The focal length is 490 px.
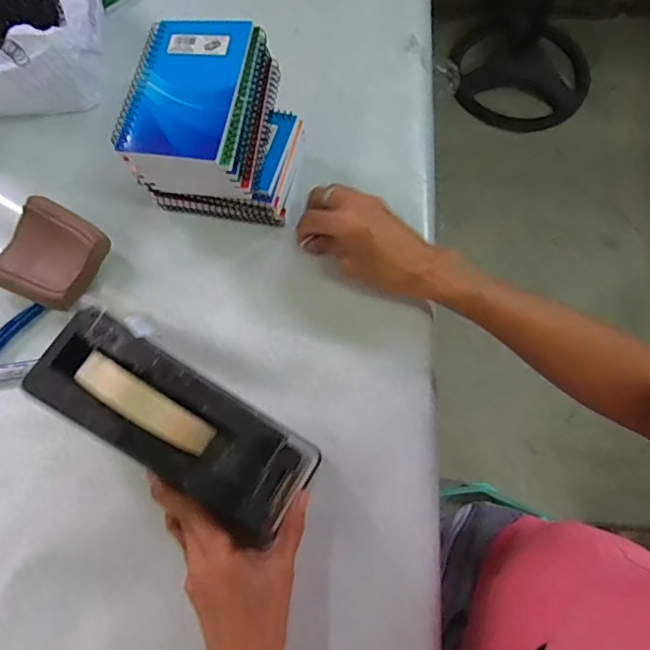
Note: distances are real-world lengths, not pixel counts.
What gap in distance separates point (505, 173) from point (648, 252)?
46.9 centimetres

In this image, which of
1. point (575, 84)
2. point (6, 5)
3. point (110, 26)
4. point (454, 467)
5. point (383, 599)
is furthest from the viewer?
point (575, 84)

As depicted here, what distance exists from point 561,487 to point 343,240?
110.3cm

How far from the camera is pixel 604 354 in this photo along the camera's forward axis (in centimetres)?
38.0

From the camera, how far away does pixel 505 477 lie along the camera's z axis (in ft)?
4.04

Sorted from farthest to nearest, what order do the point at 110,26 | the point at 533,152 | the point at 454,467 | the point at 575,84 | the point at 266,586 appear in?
1. the point at 575,84
2. the point at 533,152
3. the point at 454,467
4. the point at 110,26
5. the point at 266,586

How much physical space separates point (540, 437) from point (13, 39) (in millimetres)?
1236

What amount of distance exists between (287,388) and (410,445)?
0.11 meters

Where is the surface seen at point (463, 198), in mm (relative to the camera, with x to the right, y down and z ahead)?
(416, -380, 1490)

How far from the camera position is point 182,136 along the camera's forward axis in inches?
14.63

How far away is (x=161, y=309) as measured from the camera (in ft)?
1.45

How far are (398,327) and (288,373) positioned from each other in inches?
4.07

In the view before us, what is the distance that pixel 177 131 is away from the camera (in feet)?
1.22

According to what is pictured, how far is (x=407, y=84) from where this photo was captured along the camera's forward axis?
20.37 inches

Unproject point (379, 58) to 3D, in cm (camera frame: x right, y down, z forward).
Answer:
(5.8, -28.8, 53.4)

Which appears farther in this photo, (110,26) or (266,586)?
(110,26)

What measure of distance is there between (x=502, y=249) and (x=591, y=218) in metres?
0.25

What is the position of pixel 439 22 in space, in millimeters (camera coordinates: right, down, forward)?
(348, -924, 1511)

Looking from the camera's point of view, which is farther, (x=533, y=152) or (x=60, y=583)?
(x=533, y=152)

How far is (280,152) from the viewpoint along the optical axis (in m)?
0.43

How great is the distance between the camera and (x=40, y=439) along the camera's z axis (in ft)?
1.36

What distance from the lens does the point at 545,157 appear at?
1.39 m

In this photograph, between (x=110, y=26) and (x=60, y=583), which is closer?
(x=60, y=583)
